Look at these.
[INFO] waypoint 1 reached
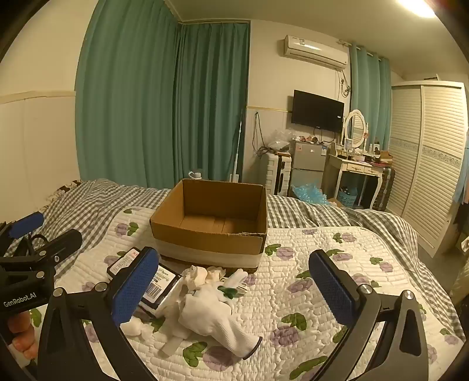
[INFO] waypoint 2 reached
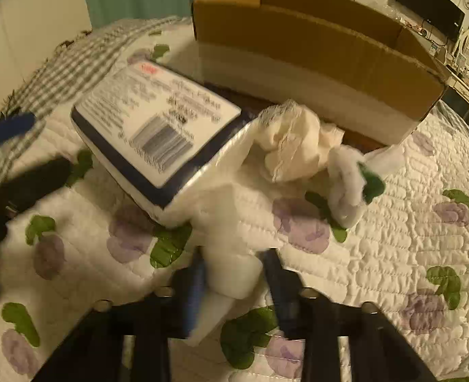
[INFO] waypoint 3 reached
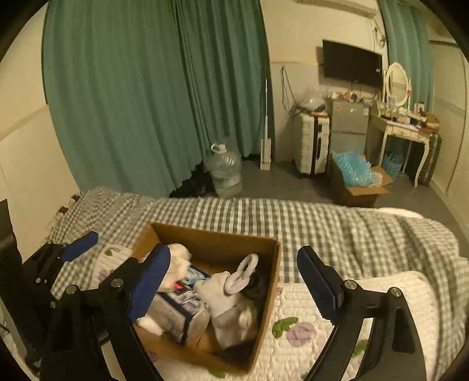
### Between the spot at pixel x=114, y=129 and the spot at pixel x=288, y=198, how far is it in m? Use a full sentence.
The direct distance between the spot at pixel x=288, y=198 and the spot at pixel x=114, y=129 works out to 1.45 m.

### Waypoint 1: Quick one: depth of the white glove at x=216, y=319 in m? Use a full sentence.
The camera is separated from the white glove at x=216, y=319 by 0.20 m.

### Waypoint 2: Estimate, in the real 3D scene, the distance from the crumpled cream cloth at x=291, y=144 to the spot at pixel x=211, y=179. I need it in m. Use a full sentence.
From the crumpled cream cloth at x=291, y=144 to the spot at pixel x=211, y=179 it is 0.05 m.

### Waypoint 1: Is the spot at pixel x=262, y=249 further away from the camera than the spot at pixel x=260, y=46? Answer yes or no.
no

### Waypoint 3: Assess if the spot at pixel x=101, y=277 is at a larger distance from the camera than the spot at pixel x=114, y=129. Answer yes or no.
no

